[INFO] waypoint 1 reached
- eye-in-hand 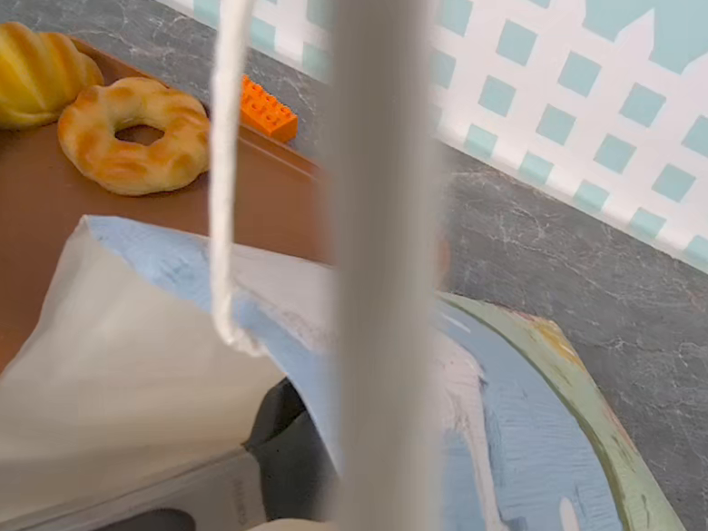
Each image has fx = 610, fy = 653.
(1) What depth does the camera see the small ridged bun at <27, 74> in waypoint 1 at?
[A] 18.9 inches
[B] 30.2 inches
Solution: [A] 18.9 inches
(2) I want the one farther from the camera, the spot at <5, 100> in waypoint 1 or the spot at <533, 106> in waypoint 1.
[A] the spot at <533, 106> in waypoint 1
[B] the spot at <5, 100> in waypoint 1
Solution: [A] the spot at <533, 106> in waypoint 1
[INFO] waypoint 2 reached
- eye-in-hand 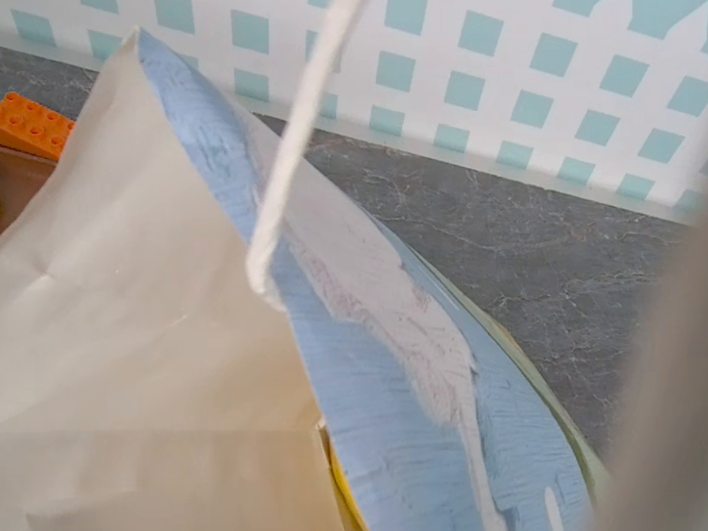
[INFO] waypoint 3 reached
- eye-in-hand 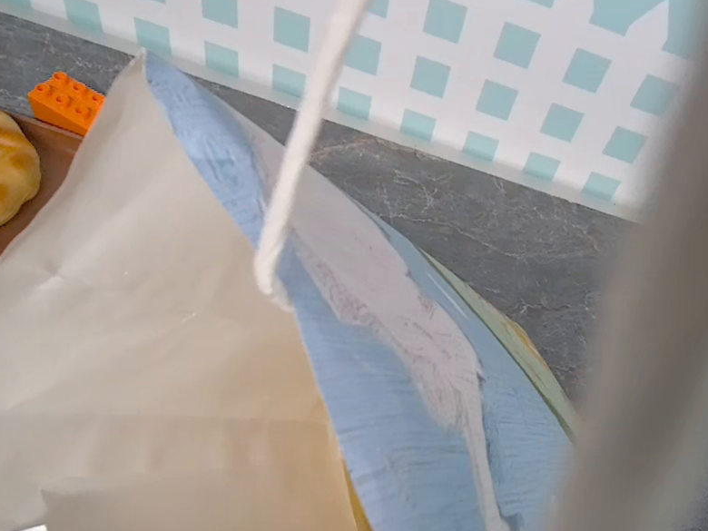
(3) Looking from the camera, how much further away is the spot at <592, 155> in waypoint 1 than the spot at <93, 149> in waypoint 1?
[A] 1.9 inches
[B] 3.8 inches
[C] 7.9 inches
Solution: [B] 3.8 inches
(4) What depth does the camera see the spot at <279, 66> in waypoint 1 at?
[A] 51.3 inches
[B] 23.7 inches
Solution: [B] 23.7 inches
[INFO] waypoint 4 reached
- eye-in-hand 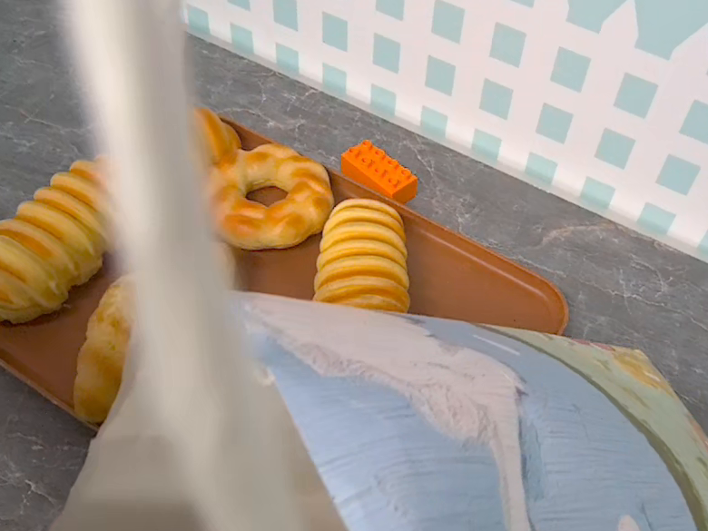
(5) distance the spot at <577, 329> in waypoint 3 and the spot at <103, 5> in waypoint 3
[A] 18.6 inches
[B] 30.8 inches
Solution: [A] 18.6 inches
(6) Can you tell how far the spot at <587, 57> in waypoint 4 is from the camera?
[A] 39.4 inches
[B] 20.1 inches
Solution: [B] 20.1 inches
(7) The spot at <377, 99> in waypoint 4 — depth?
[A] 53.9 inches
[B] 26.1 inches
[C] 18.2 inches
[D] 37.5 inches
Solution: [B] 26.1 inches
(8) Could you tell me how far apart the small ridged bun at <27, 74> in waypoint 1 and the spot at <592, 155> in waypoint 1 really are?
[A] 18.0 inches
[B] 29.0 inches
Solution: [A] 18.0 inches
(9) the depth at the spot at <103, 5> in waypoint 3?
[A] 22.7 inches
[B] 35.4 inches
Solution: [A] 22.7 inches
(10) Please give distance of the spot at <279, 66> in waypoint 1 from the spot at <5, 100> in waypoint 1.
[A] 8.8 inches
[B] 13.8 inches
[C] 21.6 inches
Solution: [A] 8.8 inches
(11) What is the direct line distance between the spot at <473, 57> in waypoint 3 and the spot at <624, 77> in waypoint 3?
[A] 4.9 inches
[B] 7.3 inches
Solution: [A] 4.9 inches
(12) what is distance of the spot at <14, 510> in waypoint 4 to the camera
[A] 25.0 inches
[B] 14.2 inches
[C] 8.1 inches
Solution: [B] 14.2 inches
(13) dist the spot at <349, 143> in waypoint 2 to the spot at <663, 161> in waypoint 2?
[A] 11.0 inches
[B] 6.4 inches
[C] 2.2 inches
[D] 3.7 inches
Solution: [A] 11.0 inches
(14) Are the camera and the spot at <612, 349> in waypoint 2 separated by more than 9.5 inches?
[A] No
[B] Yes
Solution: [B] Yes
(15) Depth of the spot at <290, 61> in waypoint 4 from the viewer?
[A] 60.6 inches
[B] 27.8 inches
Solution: [B] 27.8 inches
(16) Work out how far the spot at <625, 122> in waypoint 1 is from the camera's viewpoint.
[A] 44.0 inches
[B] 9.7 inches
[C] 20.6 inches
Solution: [C] 20.6 inches
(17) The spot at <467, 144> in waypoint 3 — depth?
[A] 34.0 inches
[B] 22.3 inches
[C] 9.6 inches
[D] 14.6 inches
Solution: [B] 22.3 inches
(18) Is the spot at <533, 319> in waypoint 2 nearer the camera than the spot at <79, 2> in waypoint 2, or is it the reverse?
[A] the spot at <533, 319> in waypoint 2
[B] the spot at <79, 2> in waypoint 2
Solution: [A] the spot at <533, 319> in waypoint 2
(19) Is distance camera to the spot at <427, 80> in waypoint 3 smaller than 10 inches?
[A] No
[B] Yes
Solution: [A] No
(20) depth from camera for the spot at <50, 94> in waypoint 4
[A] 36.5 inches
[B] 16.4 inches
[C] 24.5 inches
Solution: [C] 24.5 inches
